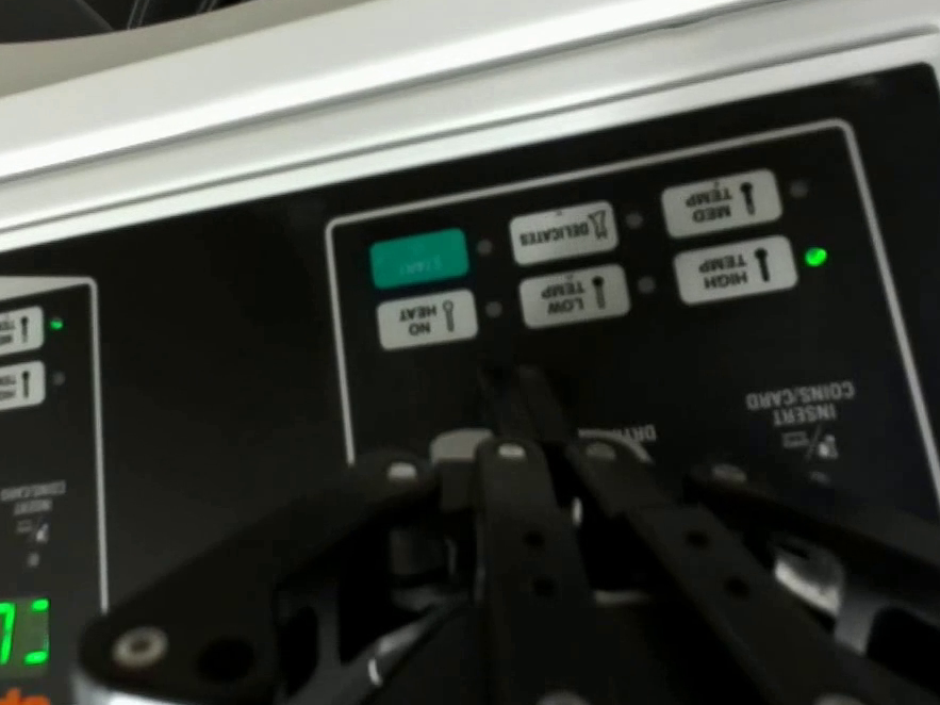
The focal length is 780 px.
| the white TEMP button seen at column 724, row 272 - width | 1.2 centimetres |
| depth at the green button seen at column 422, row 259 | 19.1 centimetres |
